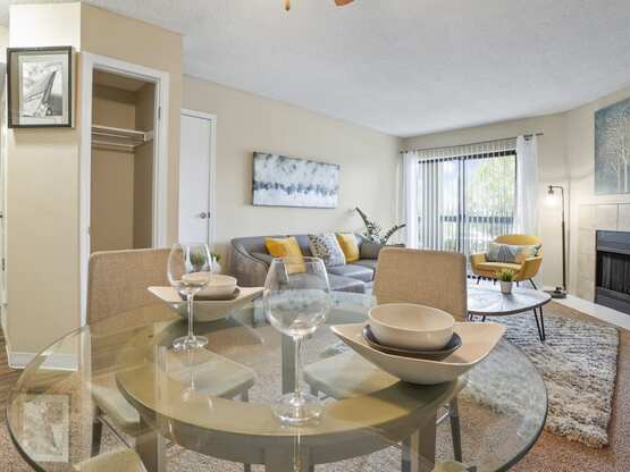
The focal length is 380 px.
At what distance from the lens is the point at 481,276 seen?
4.83m

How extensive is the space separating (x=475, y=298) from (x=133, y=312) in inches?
112

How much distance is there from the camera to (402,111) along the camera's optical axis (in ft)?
17.1

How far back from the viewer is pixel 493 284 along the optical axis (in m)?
5.79

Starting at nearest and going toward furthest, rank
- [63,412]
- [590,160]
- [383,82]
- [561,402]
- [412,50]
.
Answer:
[63,412] < [561,402] < [412,50] < [383,82] < [590,160]

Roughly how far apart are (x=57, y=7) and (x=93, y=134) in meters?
0.90

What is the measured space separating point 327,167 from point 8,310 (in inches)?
156

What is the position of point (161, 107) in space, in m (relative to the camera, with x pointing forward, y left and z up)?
(2.85, 1.19, 1.00)

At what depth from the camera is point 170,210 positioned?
2918mm

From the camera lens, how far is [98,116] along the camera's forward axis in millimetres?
3168

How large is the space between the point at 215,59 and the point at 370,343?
341cm

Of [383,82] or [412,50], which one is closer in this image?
[412,50]

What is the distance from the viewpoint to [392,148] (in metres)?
6.74

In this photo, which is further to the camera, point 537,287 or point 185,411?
point 537,287

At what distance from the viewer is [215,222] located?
4078mm

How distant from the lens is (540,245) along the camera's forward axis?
493 cm

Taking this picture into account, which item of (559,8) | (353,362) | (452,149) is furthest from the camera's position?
(452,149)

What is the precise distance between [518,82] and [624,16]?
1292 millimetres

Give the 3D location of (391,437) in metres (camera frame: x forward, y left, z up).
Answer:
(0.65, -0.13, -0.35)

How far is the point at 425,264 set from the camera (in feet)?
5.33

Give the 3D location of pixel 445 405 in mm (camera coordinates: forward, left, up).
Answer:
(793, -269, -352)

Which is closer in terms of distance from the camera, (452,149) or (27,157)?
(27,157)

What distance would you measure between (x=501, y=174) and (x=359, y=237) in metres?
2.45
